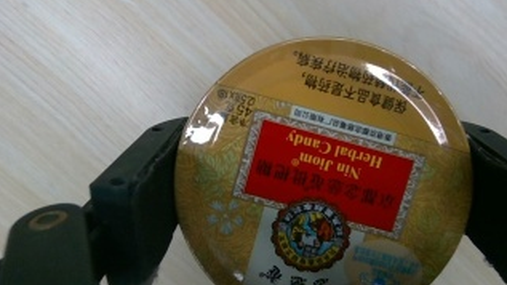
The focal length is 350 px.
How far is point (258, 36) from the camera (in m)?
0.135
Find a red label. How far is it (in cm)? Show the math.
Position in the image: (311, 165)
Endpoints: (252, 155), (402, 195)
Span in pixels = √((402 - 252)² + (195 - 155)²) = 155 px
Physical span ≈ 3.2 cm
Distance = focal length · physical span / span in pixels = 350 · 3.2 / 155 = 7.2 cm
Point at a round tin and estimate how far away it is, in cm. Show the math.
Position in the image: (325, 181)
Endpoints: (175, 173), (471, 173)
Span in pixels = 471 - 175 = 296 px
Physical span ≈ 6.3 cm
Distance = focal length · physical span / span in pixels = 350 · 6.3 / 296 = 7.4 cm
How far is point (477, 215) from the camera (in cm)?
7.8
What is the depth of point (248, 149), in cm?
7.1
